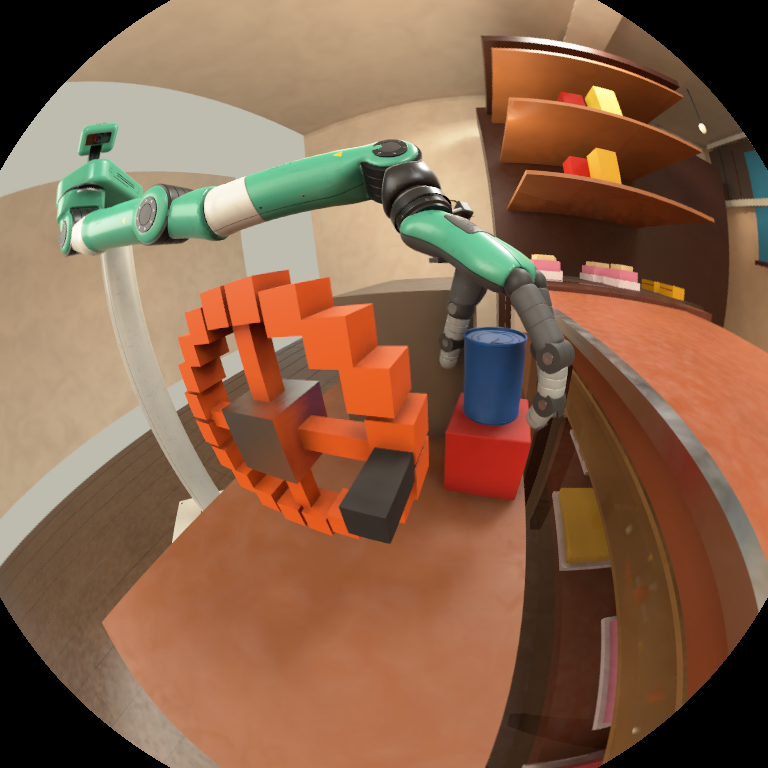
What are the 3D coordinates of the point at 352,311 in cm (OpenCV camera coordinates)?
(-1.4, -3.2, 11.3)

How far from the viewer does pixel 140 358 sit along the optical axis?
0.573 metres

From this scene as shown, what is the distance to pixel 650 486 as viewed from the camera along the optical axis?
19.2 centimetres

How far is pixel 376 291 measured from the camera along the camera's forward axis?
36.2 cm

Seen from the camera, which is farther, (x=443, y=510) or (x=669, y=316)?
(x=669, y=316)

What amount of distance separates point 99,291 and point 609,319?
5099 millimetres

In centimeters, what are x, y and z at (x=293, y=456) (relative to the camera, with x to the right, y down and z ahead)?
(-5.6, 4.5, 15.3)

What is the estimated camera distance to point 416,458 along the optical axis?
0.127m

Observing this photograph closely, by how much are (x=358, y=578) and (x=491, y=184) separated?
3.280 m

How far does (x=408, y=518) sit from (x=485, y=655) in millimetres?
173

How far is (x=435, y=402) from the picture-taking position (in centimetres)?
37.7

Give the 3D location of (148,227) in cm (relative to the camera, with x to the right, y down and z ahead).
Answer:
(-35.3, -23.5, 23.3)

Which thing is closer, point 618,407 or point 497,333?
point 497,333

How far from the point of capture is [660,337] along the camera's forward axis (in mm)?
471

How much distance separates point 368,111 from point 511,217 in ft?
9.379

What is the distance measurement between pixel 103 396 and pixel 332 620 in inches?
176.34

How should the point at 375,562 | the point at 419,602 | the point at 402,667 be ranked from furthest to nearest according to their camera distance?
the point at 375,562, the point at 419,602, the point at 402,667

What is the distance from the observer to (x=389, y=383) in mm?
111

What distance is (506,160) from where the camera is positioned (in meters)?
1.897

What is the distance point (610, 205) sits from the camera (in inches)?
49.70

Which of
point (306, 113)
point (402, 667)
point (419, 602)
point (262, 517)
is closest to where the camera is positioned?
point (402, 667)

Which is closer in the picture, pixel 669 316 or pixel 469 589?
pixel 469 589

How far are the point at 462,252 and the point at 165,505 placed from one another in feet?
6.782
